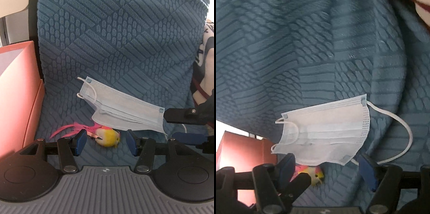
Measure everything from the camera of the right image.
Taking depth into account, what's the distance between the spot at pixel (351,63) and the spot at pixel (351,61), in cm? 0.3 centimeters
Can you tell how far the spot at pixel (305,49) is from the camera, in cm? 21.6 centimeters
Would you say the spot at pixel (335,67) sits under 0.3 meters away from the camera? yes
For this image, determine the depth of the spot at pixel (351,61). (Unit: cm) 21.5 centimeters
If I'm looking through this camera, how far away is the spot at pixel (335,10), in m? 0.179 meters
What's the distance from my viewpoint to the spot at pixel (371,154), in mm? 193 millimeters
